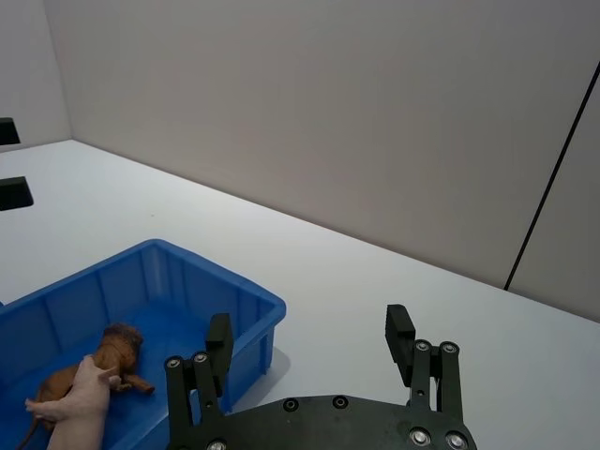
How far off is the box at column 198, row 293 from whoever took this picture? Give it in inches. About 14.6 inches.
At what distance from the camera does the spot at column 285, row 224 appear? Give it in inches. About 22.9 inches.
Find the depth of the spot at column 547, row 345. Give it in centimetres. About 39.1 centimetres.
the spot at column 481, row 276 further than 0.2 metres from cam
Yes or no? Yes.
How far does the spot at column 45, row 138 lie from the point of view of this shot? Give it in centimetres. About 82.4 centimetres.
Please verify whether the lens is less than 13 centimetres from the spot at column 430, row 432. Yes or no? Yes.
